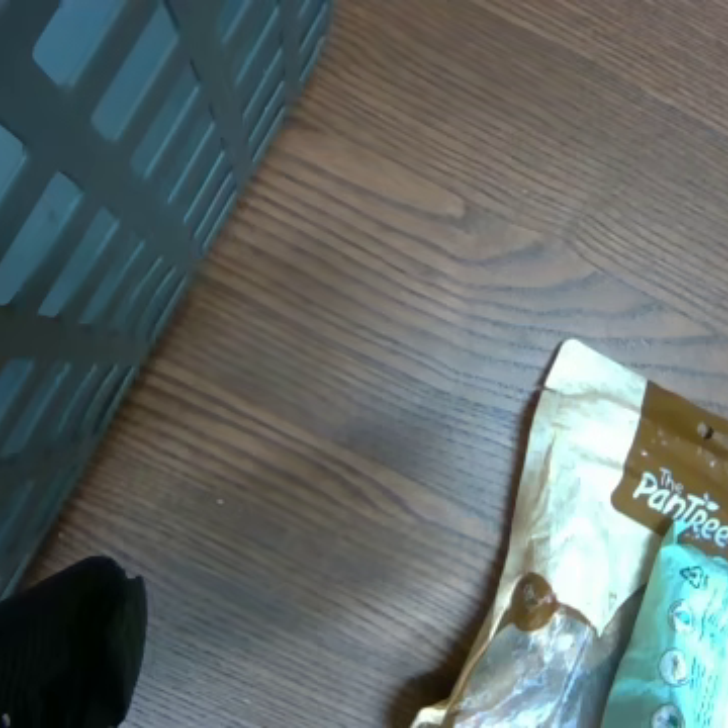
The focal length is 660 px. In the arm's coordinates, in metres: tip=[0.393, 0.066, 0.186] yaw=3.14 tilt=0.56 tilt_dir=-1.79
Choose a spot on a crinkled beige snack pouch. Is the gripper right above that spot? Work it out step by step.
Crinkled beige snack pouch: pixel (642, 466)
Spot straight below the gripper: (387, 481)
Error right in the image ≈ 0.107 m
Error up in the image ≈ 0.008 m
Image right, in the arm's axes = (cos(yaw), sin(yaw)) = (cos(3.14), sin(3.14)) = (-1.000, 0.002)
Image up, in the arm's axes = (-sin(yaw), cos(yaw)) = (-0.002, -1.000)
Move = error right * image right + error up * image up = 0.107 * (-1.000, 0.002) + 0.008 * (-0.002, -1.000) = (-0.107, -0.008) m
Target = tip + move = (0.393, 0.066) + (-0.107, -0.008) = (0.286, 0.058) m
Distance to move = sqrt((-0.107)^2 + (-0.008)^2) = 0.107 m
Lined up (within 0.02 m)? 0.107 >= 0.02, so no
